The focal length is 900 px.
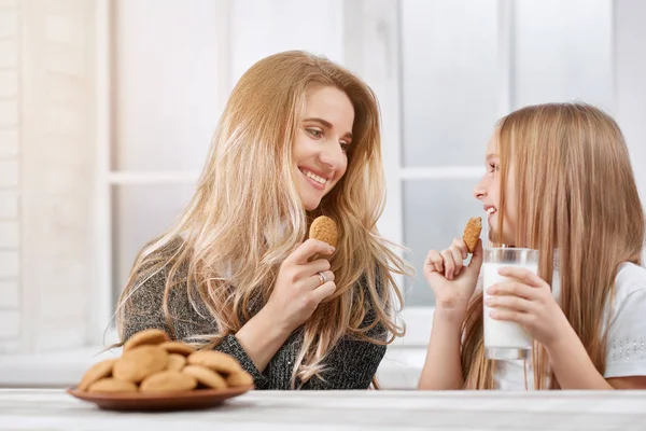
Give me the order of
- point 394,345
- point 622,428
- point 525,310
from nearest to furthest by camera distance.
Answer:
1. point 622,428
2. point 525,310
3. point 394,345

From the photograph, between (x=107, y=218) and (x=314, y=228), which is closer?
(x=314, y=228)

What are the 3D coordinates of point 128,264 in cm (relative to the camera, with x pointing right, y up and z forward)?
(-70, -18, 323)

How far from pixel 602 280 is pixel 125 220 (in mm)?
1937

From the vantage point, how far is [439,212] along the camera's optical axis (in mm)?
3051

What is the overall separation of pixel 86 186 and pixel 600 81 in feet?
5.85

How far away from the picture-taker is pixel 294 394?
1.18 m

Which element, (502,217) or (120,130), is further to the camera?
(120,130)

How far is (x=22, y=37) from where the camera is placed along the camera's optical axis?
3.10 metres

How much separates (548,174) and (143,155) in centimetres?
178

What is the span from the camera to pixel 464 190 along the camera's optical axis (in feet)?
9.96

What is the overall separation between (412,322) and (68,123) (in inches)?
54.3

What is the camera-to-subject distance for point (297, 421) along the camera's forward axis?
3.06ft

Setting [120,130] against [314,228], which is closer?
[314,228]

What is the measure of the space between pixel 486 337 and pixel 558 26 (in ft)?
5.65

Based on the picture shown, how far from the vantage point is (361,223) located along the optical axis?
2.15m

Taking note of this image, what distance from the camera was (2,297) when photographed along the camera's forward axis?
3.10m

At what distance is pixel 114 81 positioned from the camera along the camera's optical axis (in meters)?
3.28

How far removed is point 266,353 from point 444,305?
0.40m

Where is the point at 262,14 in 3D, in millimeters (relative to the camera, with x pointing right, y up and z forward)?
(-210, 693, 3100)

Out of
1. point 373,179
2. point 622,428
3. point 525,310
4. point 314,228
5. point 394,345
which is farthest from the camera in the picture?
point 394,345

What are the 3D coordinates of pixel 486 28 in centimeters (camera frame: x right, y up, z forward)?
(55, 63, 303)

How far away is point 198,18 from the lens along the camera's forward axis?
10.5 ft
